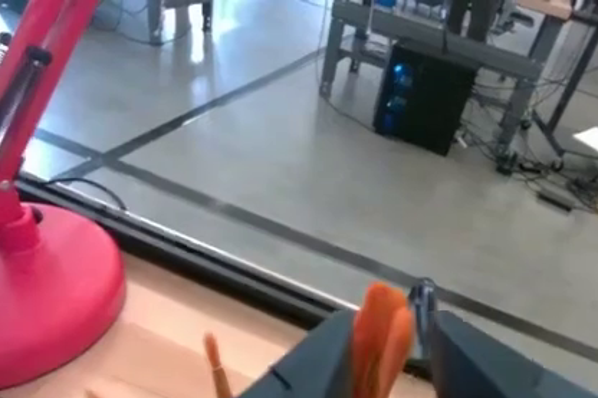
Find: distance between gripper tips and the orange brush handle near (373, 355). 0.9 cm.
